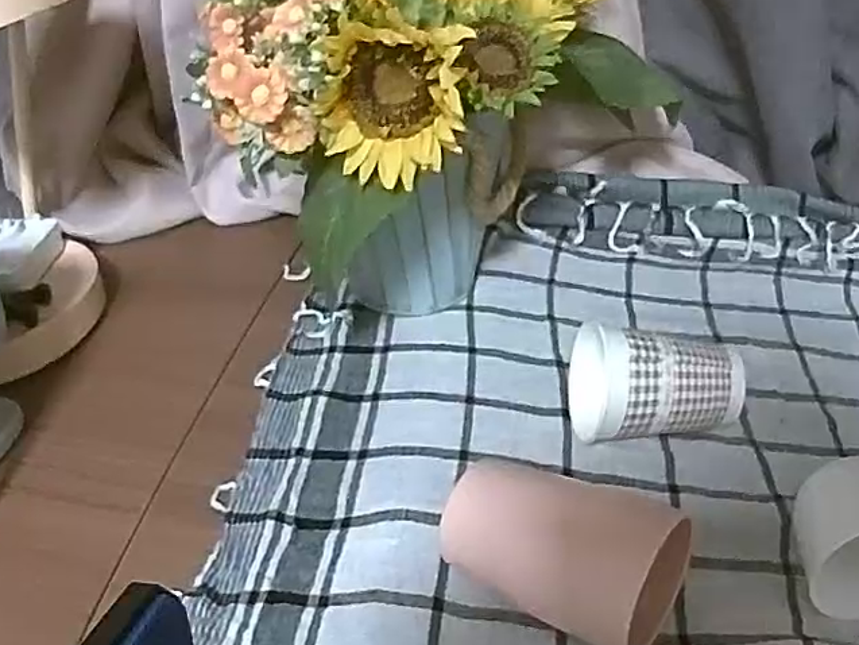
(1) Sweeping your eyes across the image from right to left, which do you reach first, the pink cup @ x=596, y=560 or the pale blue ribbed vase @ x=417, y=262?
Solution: the pink cup
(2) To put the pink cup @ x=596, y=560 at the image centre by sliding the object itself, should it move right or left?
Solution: left
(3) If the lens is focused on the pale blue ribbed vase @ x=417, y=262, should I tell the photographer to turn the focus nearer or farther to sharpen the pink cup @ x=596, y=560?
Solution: nearer
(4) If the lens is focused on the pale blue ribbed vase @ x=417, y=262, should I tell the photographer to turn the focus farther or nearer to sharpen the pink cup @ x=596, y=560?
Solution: nearer
